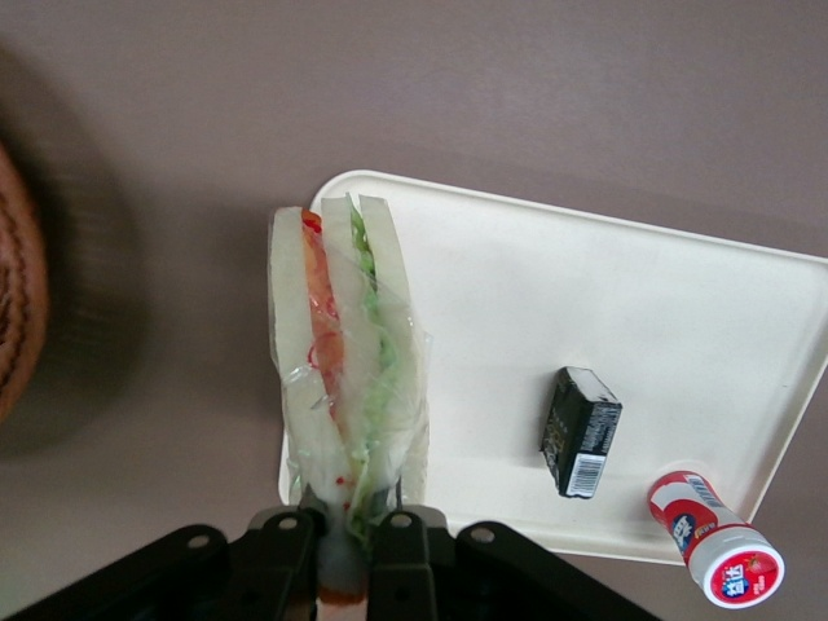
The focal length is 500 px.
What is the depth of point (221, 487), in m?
0.386
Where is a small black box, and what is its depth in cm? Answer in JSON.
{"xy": [582, 431], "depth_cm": 32.4}
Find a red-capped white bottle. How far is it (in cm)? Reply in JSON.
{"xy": [719, 540], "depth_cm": 33.5}
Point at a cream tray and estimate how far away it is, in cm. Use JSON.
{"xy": [519, 298], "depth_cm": 34.6}
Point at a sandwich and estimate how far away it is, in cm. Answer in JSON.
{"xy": [343, 361], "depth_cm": 13.9}
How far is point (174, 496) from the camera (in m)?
0.386
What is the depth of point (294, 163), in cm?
31.3
